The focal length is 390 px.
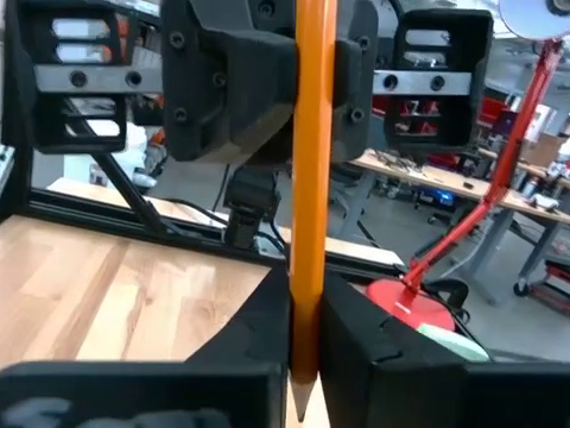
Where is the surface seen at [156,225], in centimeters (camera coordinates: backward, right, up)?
(-61.2, -21.0, -1.8)

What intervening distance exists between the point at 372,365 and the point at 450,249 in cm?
65.2

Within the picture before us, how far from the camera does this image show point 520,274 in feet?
10.817

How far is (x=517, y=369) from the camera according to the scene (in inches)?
1.43

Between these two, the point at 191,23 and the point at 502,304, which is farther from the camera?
the point at 502,304

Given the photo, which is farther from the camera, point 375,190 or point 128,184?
point 375,190

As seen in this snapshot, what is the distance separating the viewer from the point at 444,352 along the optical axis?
6.4cm

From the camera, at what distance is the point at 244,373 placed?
0.035 meters

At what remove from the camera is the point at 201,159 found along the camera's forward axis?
0.143 metres

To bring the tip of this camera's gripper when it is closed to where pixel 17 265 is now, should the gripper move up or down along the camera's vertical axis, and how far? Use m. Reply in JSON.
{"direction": "down", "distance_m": 0.046}

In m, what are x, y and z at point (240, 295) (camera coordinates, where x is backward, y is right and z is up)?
(-0.558, -0.066, -0.119)

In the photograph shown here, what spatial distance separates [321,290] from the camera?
88mm

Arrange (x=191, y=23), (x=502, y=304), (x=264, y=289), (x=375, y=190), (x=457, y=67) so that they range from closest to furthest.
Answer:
(x=264, y=289) → (x=191, y=23) → (x=457, y=67) → (x=502, y=304) → (x=375, y=190)

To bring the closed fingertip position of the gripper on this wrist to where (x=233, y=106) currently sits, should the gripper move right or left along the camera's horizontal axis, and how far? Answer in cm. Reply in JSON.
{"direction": "left", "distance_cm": 1.8}

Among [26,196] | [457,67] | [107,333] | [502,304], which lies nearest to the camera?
[457,67]

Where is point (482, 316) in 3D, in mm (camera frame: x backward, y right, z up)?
(-2694, 1340, -700)

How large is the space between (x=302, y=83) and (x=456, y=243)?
0.650 m

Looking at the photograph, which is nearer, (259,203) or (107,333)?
(107,333)

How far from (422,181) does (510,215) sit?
3.215 ft

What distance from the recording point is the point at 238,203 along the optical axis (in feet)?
2.058

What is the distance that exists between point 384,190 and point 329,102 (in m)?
5.175

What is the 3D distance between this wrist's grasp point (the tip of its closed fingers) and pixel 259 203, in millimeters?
516

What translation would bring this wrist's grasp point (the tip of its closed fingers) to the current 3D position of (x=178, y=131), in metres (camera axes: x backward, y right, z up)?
(-0.029, -0.042, 0.050)

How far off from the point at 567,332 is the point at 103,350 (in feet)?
11.154

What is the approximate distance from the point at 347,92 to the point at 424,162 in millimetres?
3141

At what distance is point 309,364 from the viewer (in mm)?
88

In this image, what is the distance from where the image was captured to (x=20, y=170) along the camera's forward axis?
1.767 ft
